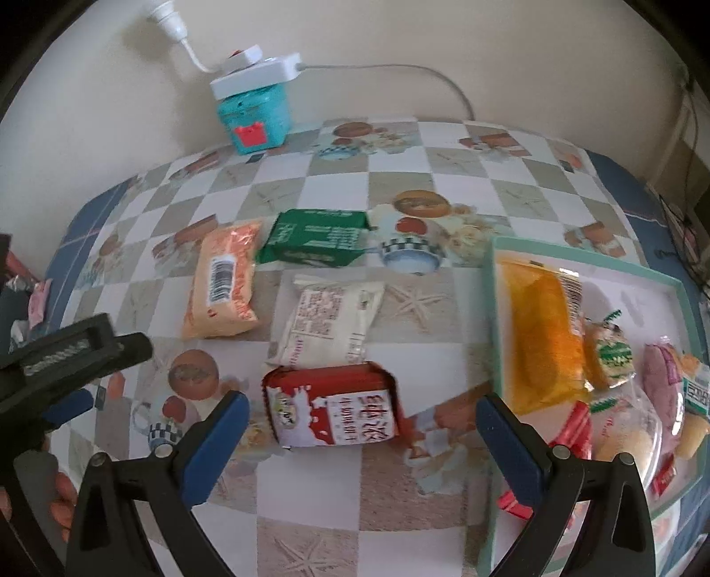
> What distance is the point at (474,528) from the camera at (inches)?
4.7 inches
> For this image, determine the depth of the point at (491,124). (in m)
0.295 meters
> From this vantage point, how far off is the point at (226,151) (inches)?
12.8 inches
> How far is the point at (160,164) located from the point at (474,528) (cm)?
64.4 centimeters
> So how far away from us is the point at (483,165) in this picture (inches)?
10.2 inches
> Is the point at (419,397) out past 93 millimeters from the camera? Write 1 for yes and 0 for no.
1
